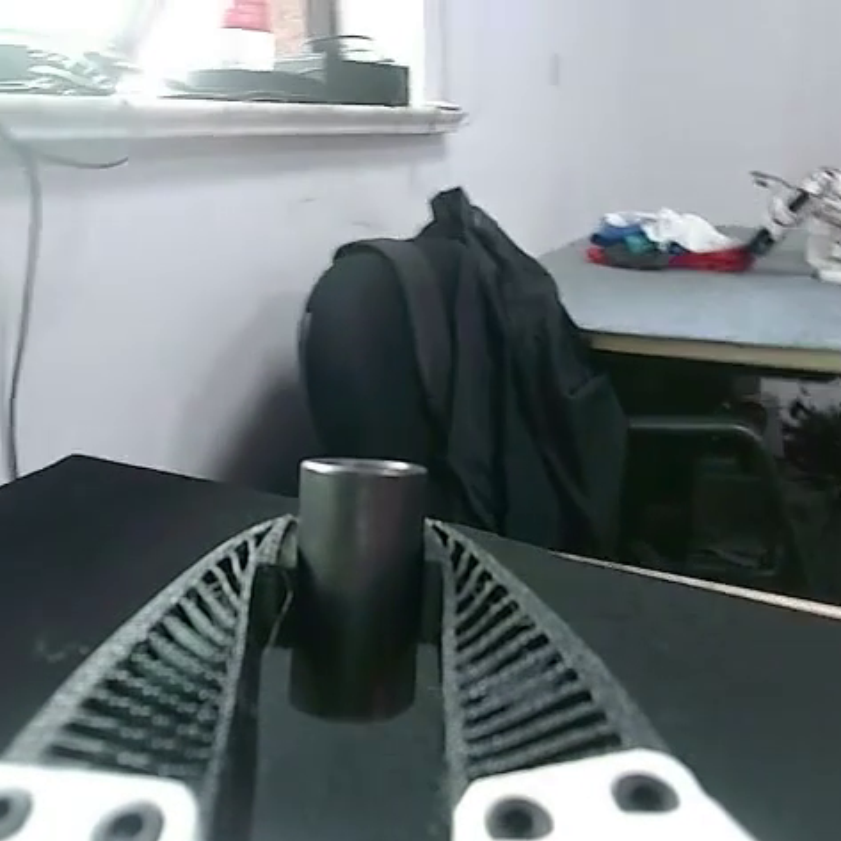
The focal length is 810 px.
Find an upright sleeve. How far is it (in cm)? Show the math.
Position in the image: (358, 603)
Edges: (348, 718), (363, 459)
Size in pixels = sqrt((363 - 348)^2 + (718 - 459)^2) = 259 px
Physical size: about 3.9 cm
Depth = focal length * physical size / size in pixels = 810 * 3.9 / 259 = 12.2 cm
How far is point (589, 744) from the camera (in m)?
0.087
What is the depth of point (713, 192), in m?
1.858
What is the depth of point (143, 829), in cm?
7.4
